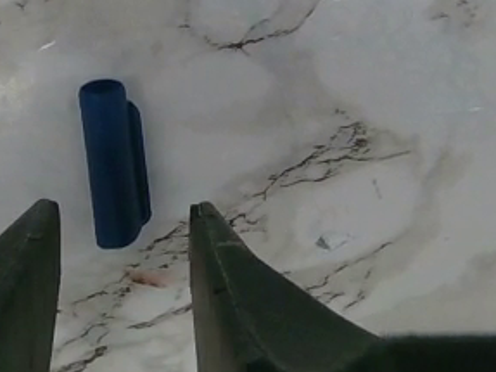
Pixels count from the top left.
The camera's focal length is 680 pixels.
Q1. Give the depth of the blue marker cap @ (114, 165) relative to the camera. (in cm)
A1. 16.2

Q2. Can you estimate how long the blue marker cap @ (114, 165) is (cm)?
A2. 4.2

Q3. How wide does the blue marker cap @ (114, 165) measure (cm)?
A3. 1.5

